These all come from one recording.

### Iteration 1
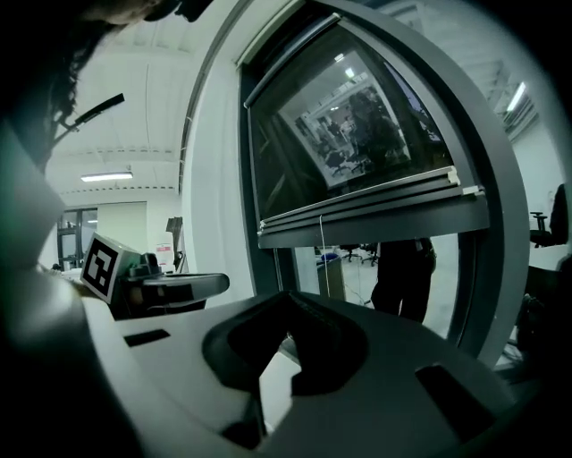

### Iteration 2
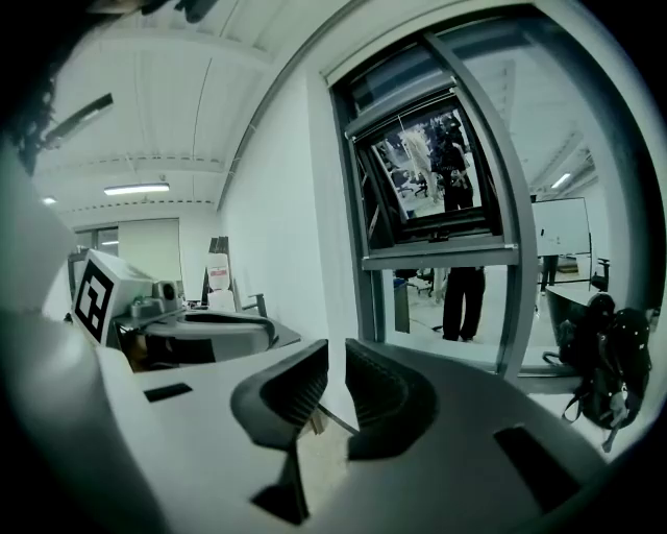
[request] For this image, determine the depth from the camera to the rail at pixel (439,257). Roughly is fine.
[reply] It's 61 cm away.
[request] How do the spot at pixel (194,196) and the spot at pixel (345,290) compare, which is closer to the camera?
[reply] The spot at pixel (345,290) is in front.
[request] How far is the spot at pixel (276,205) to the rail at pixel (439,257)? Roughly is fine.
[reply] I'd say 101 cm.
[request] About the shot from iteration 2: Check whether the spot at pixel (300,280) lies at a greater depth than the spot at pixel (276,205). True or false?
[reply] False
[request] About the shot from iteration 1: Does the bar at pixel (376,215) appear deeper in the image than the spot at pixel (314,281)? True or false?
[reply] False
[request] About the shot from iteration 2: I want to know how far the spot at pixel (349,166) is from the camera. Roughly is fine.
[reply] I'd say 87 cm.
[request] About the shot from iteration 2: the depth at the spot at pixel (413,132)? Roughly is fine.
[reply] Approximately 61 cm.
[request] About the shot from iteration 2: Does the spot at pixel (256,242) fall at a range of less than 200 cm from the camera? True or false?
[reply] True
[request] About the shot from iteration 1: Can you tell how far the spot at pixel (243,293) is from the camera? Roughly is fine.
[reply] The camera is 57 cm from the spot at pixel (243,293).
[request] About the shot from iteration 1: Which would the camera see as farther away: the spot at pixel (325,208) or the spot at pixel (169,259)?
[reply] That's the spot at pixel (169,259).
